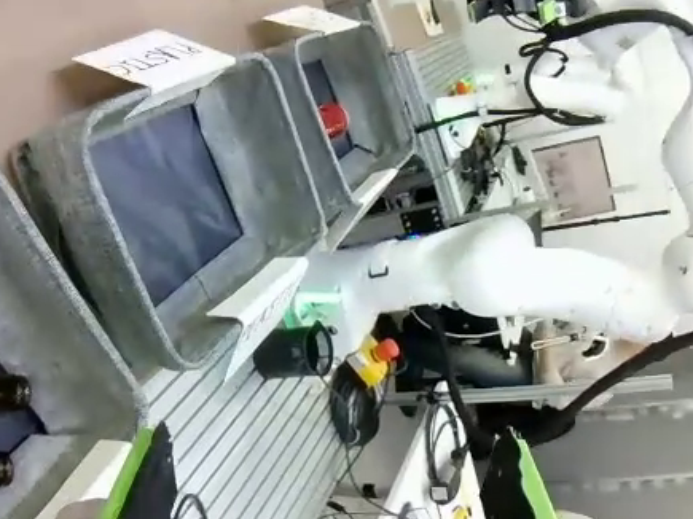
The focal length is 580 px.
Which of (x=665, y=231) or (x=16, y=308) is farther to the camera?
(x=665, y=231)

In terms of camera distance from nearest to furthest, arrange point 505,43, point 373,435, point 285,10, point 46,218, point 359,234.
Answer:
point 46,218 < point 285,10 < point 373,435 < point 359,234 < point 505,43

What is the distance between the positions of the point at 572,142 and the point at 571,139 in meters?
0.025

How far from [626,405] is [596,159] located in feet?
5.213

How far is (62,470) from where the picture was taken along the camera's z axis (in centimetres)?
34.5

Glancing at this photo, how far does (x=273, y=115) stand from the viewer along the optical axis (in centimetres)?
62.1

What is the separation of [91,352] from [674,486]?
10.065 feet

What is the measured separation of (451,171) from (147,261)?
5.288 ft

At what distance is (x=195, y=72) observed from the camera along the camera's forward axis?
483mm

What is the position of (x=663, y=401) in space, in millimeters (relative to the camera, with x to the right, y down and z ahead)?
(1967, 824, 3111)

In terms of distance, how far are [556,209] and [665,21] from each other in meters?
2.191

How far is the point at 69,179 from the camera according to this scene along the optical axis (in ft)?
1.263

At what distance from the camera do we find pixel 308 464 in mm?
957

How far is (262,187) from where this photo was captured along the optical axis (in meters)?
0.657

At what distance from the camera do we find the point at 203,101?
2.009ft

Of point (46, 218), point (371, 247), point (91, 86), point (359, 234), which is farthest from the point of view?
point (359, 234)

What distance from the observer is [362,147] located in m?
0.947

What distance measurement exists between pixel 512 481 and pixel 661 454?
3.299 metres

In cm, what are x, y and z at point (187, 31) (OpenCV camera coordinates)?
(-18.2, -27.4, 63.2)

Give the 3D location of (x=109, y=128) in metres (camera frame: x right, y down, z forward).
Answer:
(-0.210, -0.121, 0.479)

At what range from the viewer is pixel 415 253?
0.907m

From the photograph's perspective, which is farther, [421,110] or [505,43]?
[505,43]

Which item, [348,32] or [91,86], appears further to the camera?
[348,32]
